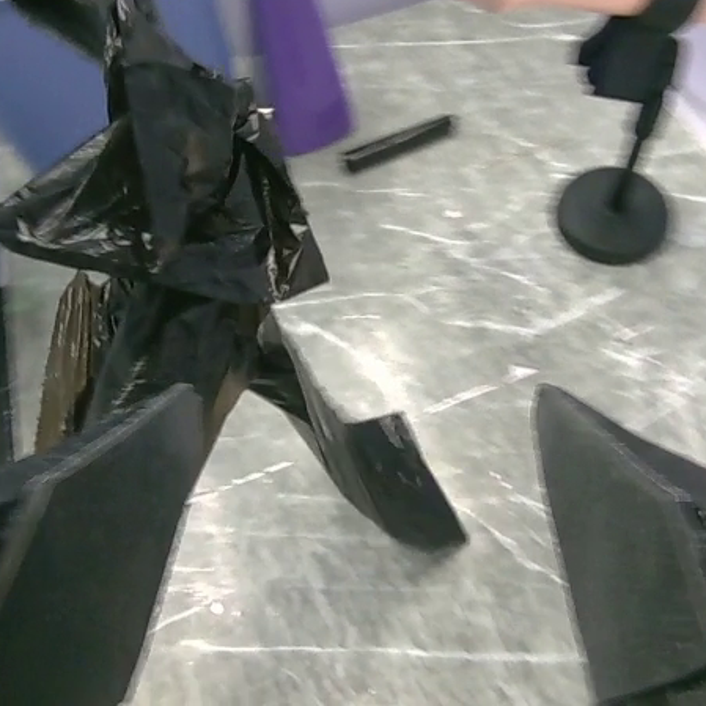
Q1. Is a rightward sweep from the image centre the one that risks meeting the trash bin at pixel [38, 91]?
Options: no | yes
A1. no

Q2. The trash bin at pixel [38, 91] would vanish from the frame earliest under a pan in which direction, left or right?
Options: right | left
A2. right

